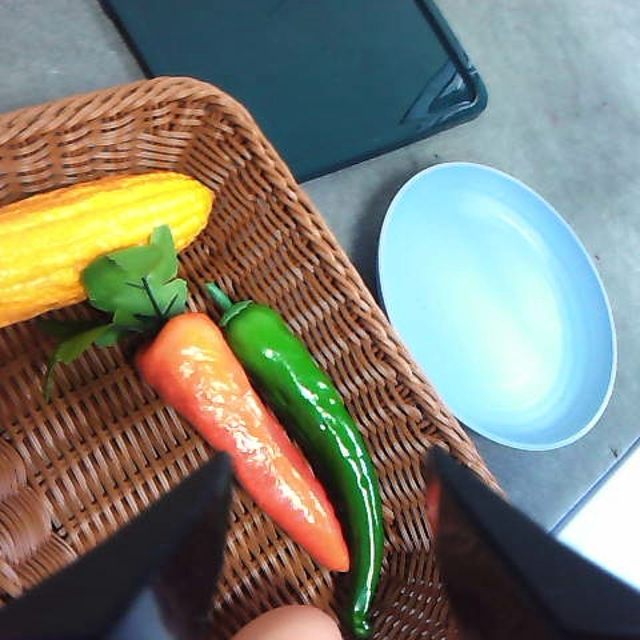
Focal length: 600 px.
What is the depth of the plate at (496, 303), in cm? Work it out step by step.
Actual span ~ 20.6 cm
Opposite edges: (414, 176), (585, 432)
Span in the image = sqrt((585 - 414)**2 + (432 - 176)**2) = 308 px
Distance from the camera = focal length * actual span / span in the image = 600 * 20.6 / 308 = 40.1 cm
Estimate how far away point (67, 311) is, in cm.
27.8
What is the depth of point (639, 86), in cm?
64.9
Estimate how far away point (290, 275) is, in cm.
30.7
